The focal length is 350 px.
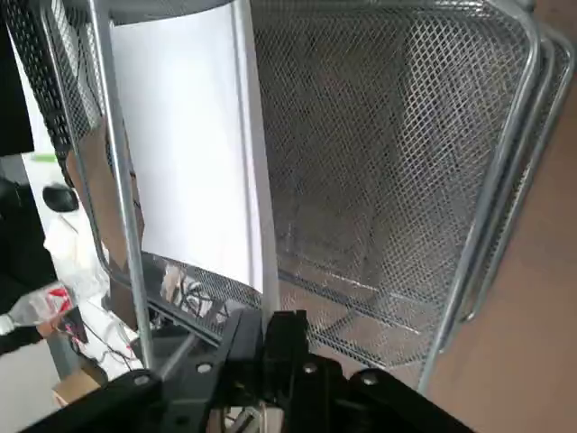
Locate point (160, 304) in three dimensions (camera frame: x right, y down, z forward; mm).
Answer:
(-128, 82, 338)

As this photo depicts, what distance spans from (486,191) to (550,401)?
0.320 meters

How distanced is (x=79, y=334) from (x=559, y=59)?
1.229 meters

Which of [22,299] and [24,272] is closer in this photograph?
[22,299]

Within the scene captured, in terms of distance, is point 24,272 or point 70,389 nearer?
point 70,389

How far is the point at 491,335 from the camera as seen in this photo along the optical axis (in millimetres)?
369

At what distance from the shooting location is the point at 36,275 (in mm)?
1377

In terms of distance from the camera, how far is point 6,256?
4.217ft

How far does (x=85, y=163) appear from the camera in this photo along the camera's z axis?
34.0cm

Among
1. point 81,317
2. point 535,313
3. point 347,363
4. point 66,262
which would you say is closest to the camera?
point 347,363

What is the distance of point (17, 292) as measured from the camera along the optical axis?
134.7 centimetres

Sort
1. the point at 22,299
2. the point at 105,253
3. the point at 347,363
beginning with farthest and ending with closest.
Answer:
1. the point at 22,299
2. the point at 105,253
3. the point at 347,363

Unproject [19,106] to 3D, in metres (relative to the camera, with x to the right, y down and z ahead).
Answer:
(-0.388, -0.162, 0.493)

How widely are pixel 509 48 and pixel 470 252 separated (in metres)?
0.102

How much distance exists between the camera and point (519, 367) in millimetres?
364

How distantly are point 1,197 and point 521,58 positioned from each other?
1.617m

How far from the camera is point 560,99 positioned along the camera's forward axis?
0.793 feet

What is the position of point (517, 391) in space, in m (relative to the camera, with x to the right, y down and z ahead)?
(0.245, 0.185, 0.374)

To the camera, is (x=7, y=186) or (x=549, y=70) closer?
(x=549, y=70)

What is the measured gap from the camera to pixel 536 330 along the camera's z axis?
34.3 centimetres

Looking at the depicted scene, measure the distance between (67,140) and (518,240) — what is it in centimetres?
73.8

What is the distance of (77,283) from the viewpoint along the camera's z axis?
752 millimetres
